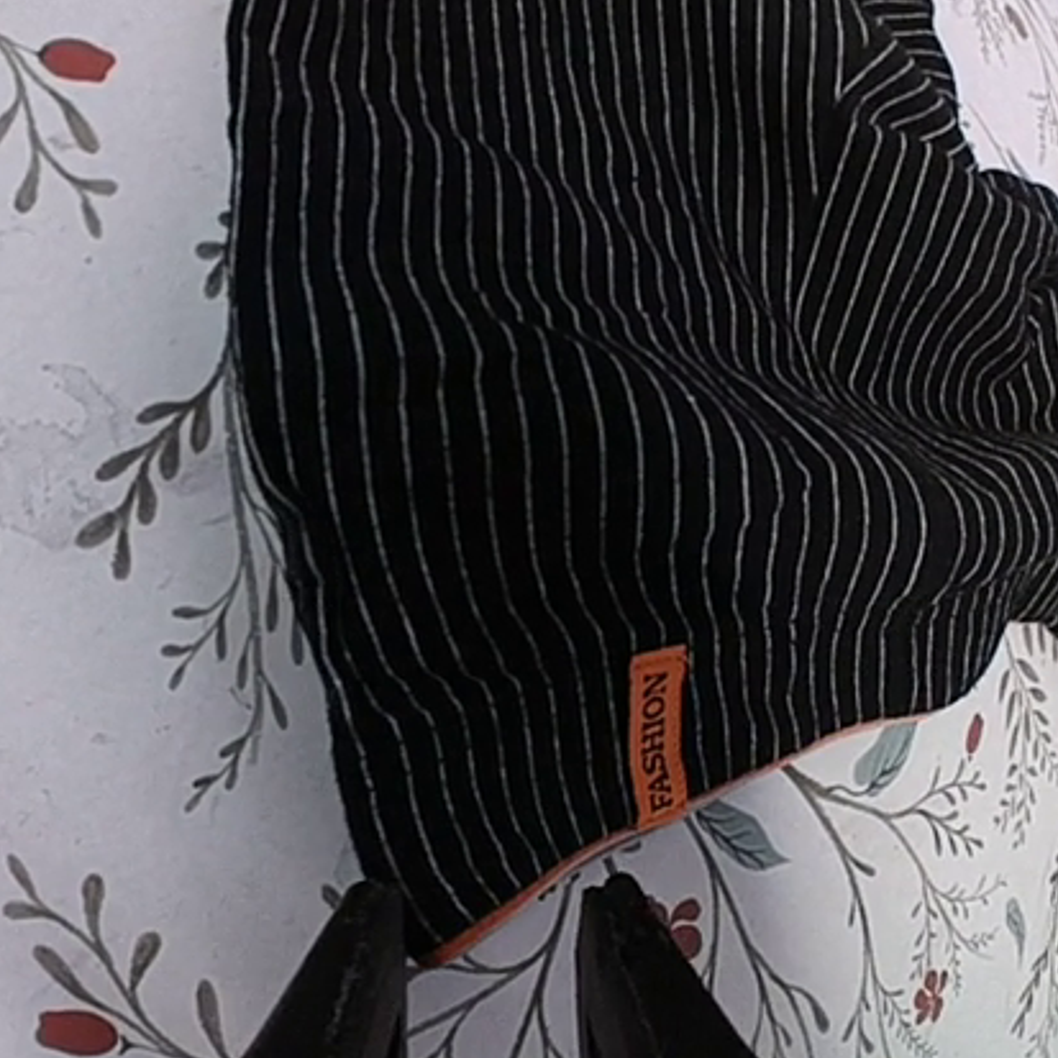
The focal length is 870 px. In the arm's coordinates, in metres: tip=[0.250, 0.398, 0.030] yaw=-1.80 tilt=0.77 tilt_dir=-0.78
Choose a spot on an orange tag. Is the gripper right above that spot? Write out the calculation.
Orange tag: pixel (662, 669)
Going straight down, the gripper lands at: (437, 880)
Offset right in the image ≈ 0.031 m
Offset up in the image ≈ 0.028 m
Image right, in the arm's axes = (cos(yaw), sin(yaw)) = (cos(-1.80), sin(-1.80)) = (-0.227, -0.974)
Image up, in the arm's axes = (-sin(yaw), cos(yaw)) = (0.974, -0.227)
Move = offset right · image right + offset up · image up = 0.031 · (-0.227, -0.974) + 0.028 · (0.974, -0.227) = (0.020, -0.037) m
Target = tip + move = (0.250, 0.398) + (0.020, -0.037) = (0.270, 0.361) m
Distance to move = √(0.020² + (-0.037)²) = 0.042 m
Lined up (within 0.02 m)? 0.042 ≥ 0.02, so no
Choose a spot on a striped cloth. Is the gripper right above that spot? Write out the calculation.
Striped cloth: pixel (485, 272)
Going straight down, the gripper lands at: (437, 880)
Offset right in the image ≈ 0.005 m
Offset up in the image ≈ 0.082 m
Image right, in the arm's axes = (cos(yaw), sin(yaw)) = (cos(-1.80), sin(-1.80)) = (-0.227, -0.974)
Image up, in the arm's axes = (-sin(yaw), cos(yaw)) = (0.974, -0.227)
Move = offset right · image right + offset up · image up = 0.005 · (-0.227, -0.974) + 0.082 · (0.974, -0.227) = (0.079, -0.023) m
Target = tip + move = (0.250, 0.398) + (0.079, -0.023) = (0.329, 0.375) m
Distance to move = √(0.079² + (-0.023)²) = 0.082 m
Lined up (within 0.02 m)? 0.082 ≥ 0.02, so no
